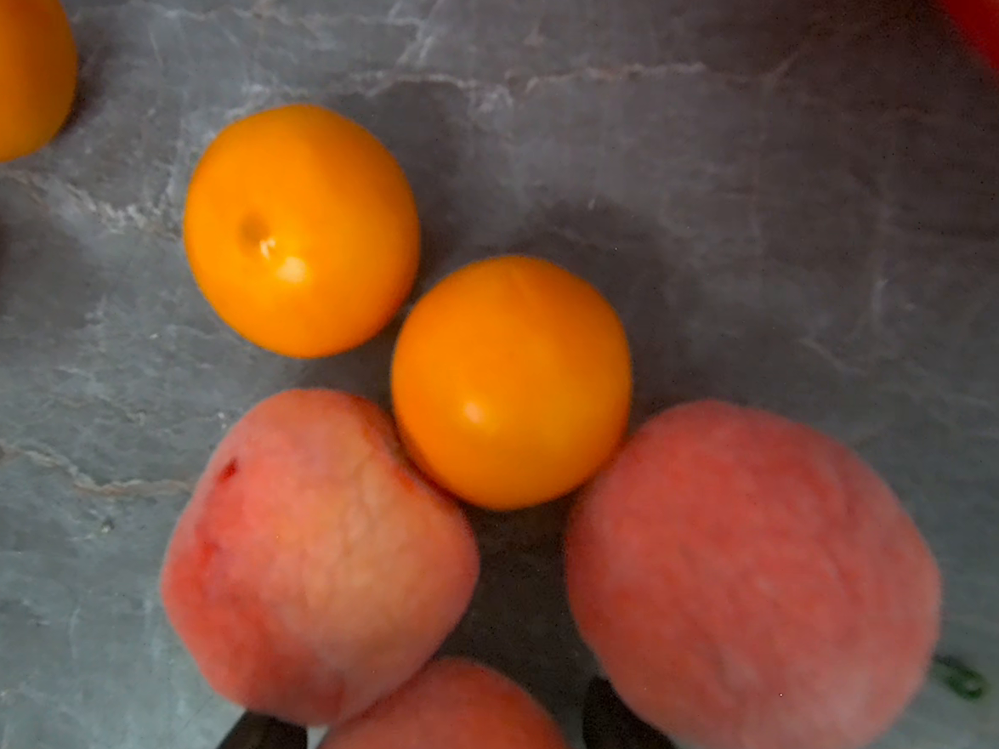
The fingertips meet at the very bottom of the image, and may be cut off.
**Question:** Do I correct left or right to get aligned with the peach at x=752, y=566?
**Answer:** right

